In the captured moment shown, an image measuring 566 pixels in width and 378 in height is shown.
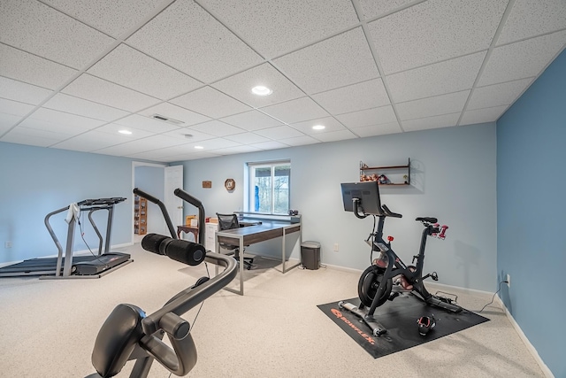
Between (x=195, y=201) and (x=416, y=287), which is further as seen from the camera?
(x=416, y=287)

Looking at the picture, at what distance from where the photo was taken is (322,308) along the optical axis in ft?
9.06

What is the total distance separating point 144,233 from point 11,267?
3996mm

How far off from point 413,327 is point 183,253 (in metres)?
2.49

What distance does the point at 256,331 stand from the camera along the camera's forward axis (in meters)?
2.31

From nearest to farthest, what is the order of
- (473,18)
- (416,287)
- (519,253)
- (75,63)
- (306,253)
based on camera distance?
(473,18)
(75,63)
(519,253)
(416,287)
(306,253)

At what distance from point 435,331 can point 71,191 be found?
683 centimetres

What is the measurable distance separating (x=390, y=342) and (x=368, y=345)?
22 centimetres

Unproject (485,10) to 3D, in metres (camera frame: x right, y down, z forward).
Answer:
(1.03, -0.91, 1.19)

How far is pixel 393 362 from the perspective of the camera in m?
1.88

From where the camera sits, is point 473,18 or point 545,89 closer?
point 473,18

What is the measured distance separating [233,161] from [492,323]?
506cm

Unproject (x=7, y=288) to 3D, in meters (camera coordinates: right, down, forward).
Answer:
(-3.95, 1.42, 3.34)

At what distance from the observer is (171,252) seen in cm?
102

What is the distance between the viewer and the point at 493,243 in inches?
118

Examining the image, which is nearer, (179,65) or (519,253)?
(179,65)

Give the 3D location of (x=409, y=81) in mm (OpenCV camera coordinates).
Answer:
(1046, -896, 1933)

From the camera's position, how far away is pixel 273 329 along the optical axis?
234 cm

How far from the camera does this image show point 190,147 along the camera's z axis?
468 centimetres

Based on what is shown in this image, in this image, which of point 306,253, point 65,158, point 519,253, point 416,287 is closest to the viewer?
point 519,253

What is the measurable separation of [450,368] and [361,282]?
99 cm

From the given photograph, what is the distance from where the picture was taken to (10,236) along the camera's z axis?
4.29 meters

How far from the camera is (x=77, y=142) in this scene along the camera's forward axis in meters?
4.27
